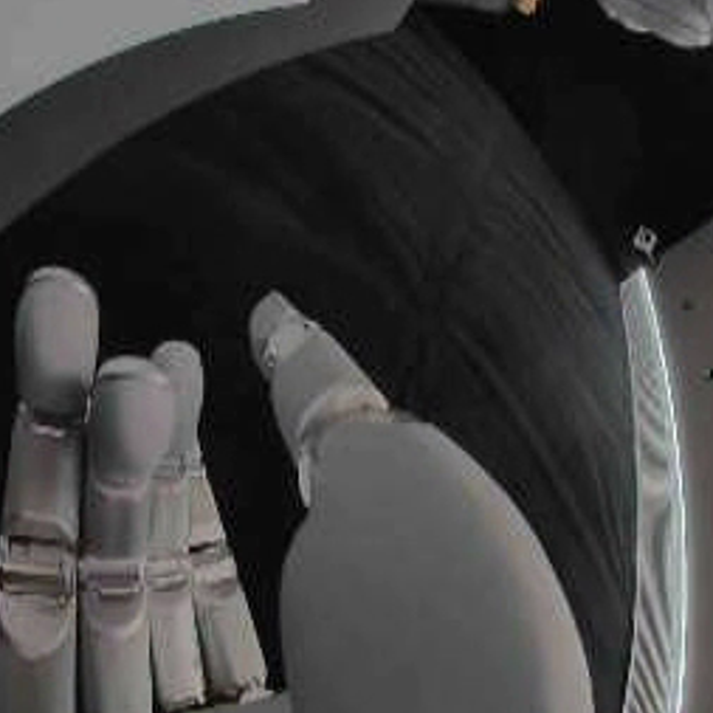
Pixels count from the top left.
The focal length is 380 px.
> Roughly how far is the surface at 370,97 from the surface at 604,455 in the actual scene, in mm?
They're about 1495 millimeters apart.
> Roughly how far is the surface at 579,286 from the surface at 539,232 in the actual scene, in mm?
They're about 375 millimeters apart.
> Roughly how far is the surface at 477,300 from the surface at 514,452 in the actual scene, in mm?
They're about 402 millimeters apart.
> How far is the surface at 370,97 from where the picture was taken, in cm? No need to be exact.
Somewhere near 139 centimeters.
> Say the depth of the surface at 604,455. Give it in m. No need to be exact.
Somewhere near 1.52 meters.
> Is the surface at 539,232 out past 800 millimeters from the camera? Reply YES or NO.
YES
